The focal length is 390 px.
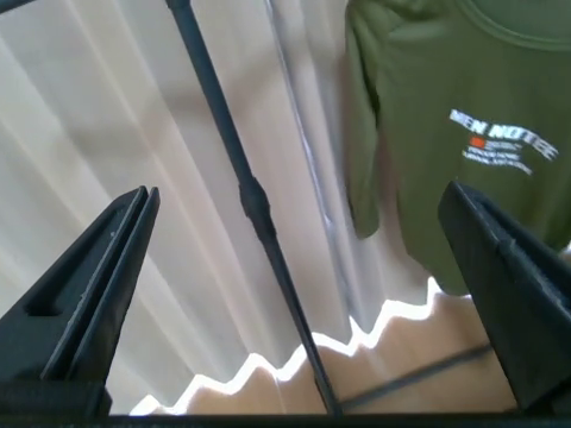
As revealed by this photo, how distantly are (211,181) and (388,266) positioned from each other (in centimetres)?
49.7

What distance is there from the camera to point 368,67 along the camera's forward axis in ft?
1.71

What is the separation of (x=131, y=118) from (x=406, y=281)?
29.69 inches

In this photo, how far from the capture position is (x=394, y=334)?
1138mm

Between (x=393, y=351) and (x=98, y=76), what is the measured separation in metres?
0.99

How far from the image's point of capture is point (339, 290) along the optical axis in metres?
0.94

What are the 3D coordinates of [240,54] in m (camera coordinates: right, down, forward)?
(-0.066, -0.236, 0.567)

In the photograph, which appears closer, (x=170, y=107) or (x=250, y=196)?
(x=250, y=196)

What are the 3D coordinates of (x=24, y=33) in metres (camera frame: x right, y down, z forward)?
(-0.339, -0.234, 0.485)

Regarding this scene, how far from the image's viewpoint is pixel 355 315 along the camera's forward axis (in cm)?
102.4

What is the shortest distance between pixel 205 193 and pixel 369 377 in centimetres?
71.8

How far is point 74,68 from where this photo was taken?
1.718ft

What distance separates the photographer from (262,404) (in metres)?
1.08

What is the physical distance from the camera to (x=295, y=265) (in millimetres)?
865

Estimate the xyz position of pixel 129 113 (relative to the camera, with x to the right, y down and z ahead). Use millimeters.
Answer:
(-236, -152, 572)

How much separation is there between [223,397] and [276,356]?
23.0 centimetres

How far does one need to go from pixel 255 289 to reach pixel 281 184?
27.3cm

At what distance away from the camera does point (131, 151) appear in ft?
2.01

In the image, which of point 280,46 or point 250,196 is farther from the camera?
point 280,46

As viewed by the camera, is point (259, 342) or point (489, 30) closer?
point (489, 30)

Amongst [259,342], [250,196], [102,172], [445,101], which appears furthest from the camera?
[259,342]

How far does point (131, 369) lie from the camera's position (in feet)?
3.12

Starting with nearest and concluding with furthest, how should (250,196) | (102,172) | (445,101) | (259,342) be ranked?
(250,196)
(445,101)
(102,172)
(259,342)
